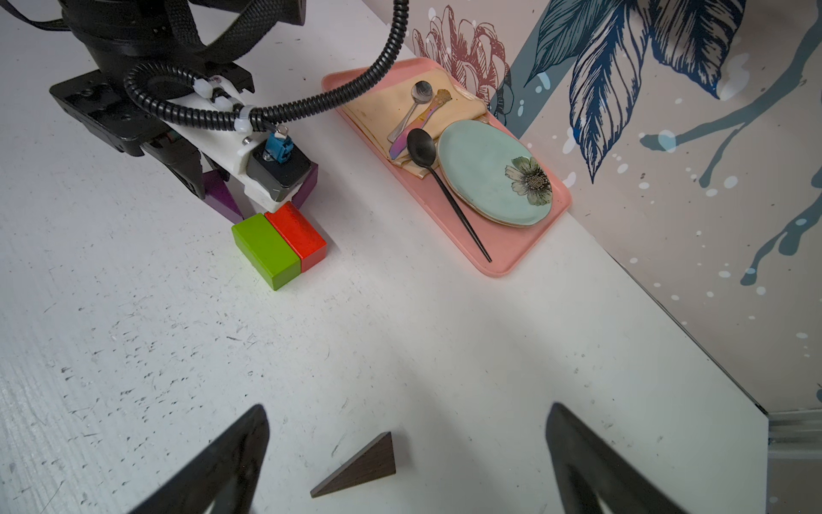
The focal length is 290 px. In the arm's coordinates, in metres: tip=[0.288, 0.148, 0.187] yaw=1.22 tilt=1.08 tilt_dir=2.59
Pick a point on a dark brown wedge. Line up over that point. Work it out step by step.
Dark brown wedge: pixel (360, 467)
Spot straight below the gripper: (334, 439)
Error right in the picture ≈ 0.017 m
Error up in the picture ≈ -0.016 m
Picture right, in the arm's axes = (cos(yaw), sin(yaw)) = (cos(1.22), sin(1.22)) = (0.344, 0.939)
Picture up, in the arm's axes = (-sin(yaw), cos(yaw)) = (-0.939, 0.344)
Move = error right * picture right + error up * picture up = 0.017 * (0.344, 0.939) + (-0.016) * (-0.939, 0.344) = (0.021, 0.010) m
Target = tip + move = (0.288, 0.148) + (0.021, 0.010) = (0.309, 0.158) m
Length of the move = sqrt(0.021^2 + 0.010^2) = 0.023 m
Lined up before moving (within 0.02 m)? 0.023 >= 0.02, so no
